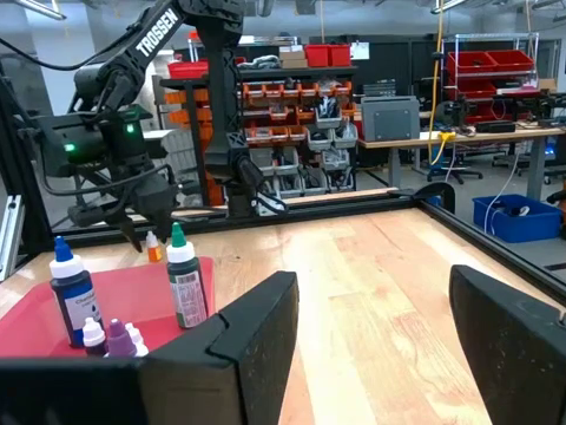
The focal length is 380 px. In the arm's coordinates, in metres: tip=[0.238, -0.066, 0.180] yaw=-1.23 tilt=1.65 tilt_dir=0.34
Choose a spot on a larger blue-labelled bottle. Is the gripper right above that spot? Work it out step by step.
Larger blue-labelled bottle: at (71, 276)
Going straight down, the gripper lands: below the picture
Offset right in the picture: about -0.290 m
Offset up in the picture: about 0.253 m
Picture right, in the arm's axes = (cos(yaw), sin(yaw)) = (cos(-1.23), sin(-1.23)) = (0.334, -0.942)
Picture up, in the arm's axes = (-sin(yaw), cos(yaw)) = (0.942, 0.334)
Move = offset right * picture right + offset up * picture up = -0.290 * (0.334, -0.942) + 0.253 * (0.942, 0.334) = (0.141, 0.358) m
Target = tip + move = (0.238, -0.066) + (0.141, 0.358) = (0.379, 0.292) m
Distance to move = sqrt(0.141^2 + 0.358^2) = 0.385 m
Lined up (within 0.02 m)? 0.385 >= 0.02, so no
